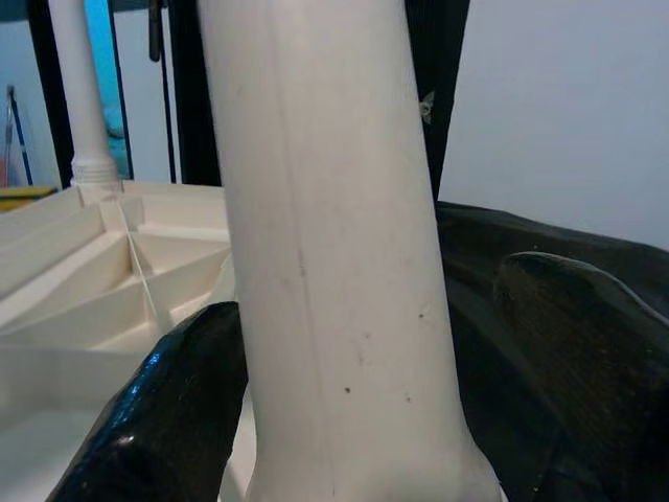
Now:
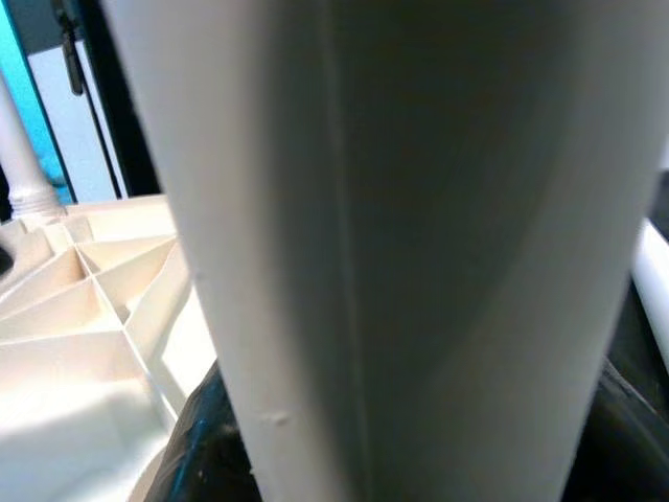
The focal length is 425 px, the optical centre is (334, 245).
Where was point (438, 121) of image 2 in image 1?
out of view
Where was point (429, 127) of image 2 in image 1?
out of view
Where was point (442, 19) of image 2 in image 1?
out of view
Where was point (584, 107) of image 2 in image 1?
out of view
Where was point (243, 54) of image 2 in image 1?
out of view
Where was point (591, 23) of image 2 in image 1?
out of view
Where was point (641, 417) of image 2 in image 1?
on the gripper
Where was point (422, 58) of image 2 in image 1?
out of view
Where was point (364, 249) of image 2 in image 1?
out of view
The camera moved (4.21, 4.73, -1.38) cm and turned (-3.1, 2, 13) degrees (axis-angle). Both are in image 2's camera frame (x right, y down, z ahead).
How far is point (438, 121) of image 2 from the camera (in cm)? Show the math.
Same point in image 1: out of view, so can't triangulate
Depth by eye ≈ 4.3 cm
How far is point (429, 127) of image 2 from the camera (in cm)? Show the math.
Same point in image 1: out of view, so can't triangulate
Depth by eye ≈ 4.3 cm
